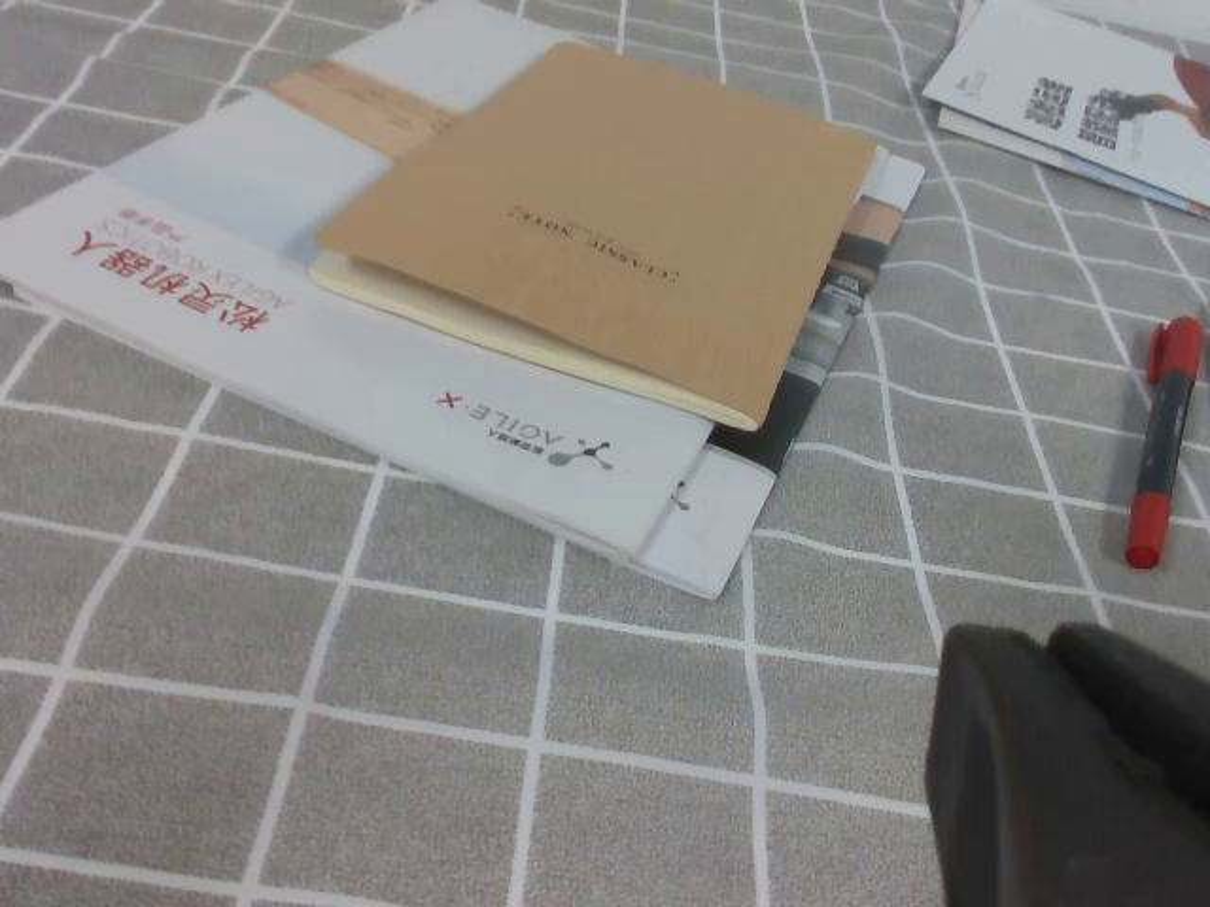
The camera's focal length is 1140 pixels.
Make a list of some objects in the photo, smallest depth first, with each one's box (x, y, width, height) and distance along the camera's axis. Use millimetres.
brown notebook: [320, 43, 555, 386], 382 mm
red and black pen: [1125, 317, 79, 252], 394 mm

